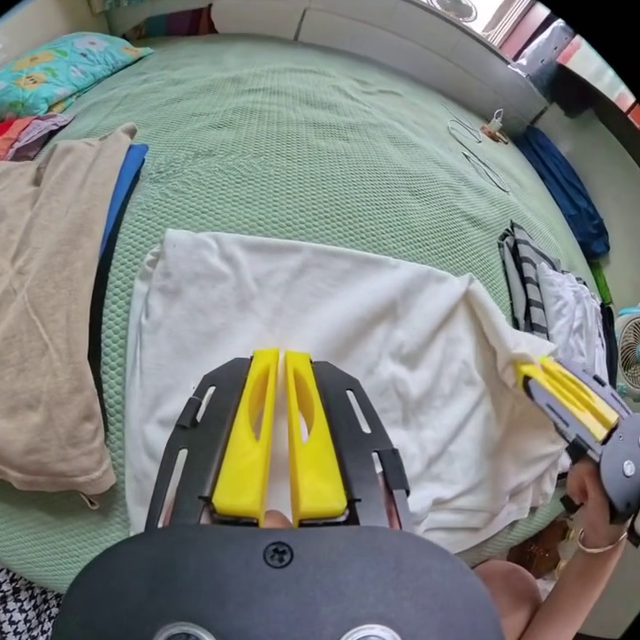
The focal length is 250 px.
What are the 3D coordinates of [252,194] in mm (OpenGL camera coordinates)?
(-78, 159, -287)

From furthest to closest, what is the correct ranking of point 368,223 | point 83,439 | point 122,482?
1. point 368,223
2. point 122,482
3. point 83,439

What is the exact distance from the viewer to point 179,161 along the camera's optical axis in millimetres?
284

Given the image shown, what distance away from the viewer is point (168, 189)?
0.858 feet

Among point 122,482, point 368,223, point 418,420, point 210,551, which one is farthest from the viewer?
point 368,223

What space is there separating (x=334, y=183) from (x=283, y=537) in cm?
38.4

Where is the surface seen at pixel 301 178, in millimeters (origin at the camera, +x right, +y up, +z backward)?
(-19, 197, -320)

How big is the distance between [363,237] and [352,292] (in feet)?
0.278

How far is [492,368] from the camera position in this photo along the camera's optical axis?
31.8cm

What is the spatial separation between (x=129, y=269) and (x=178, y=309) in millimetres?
83

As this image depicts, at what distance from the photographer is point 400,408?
254 mm

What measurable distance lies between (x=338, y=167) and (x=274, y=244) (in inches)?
7.70

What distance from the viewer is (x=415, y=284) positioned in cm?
31.4

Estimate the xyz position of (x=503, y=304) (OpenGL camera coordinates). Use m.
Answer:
(0.324, 0.041, -0.382)

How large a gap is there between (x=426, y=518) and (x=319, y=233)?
0.364m

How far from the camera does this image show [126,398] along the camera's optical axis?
0.562ft

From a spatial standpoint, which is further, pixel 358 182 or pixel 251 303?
pixel 358 182

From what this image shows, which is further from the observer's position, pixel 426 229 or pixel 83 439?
pixel 426 229

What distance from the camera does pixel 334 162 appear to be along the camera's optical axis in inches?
14.16

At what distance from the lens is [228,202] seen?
272mm

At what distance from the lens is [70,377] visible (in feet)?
0.391

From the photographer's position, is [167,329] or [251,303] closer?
[167,329]

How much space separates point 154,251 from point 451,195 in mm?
514
